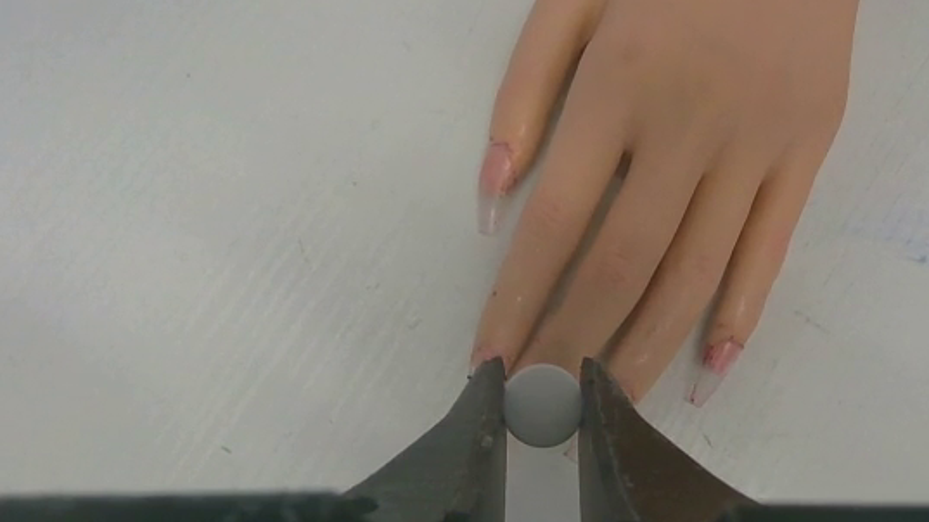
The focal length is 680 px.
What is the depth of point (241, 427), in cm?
18.1
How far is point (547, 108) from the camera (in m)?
0.180
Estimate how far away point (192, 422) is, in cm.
18.2
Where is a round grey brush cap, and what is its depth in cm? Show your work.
Location: (544, 393)
Edge pixels: (542, 365), (542, 446)
Span in pixels = 446 - 365 = 81 px
Actual span ≈ 1.5 cm
Distance from the camera = focal length * actual span / span in pixels = 680 * 1.5 / 81 = 12.6 cm
